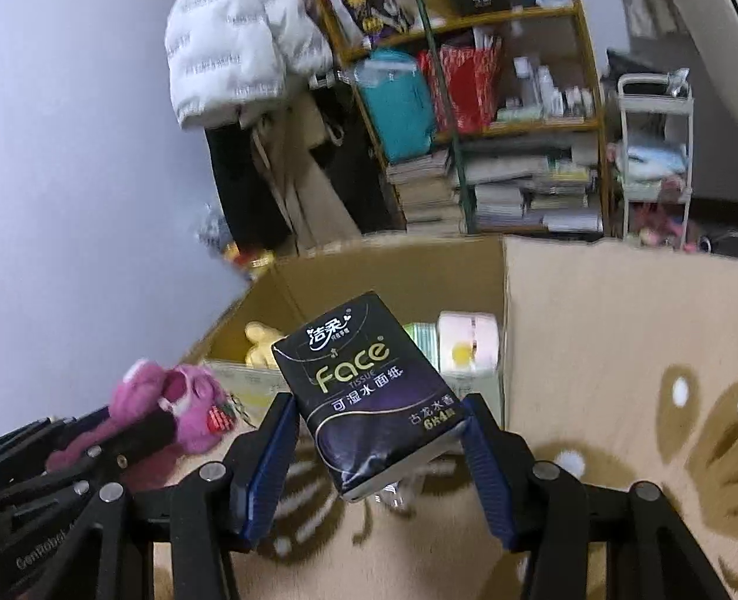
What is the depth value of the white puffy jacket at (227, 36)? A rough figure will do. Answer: approximately 0.65 meters
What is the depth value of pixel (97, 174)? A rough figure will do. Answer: approximately 0.88 meters
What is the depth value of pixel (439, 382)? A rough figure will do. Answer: approximately 0.11 meters
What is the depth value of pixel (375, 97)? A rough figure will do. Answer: approximately 0.90 meters
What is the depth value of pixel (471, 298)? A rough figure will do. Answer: approximately 0.34 meters
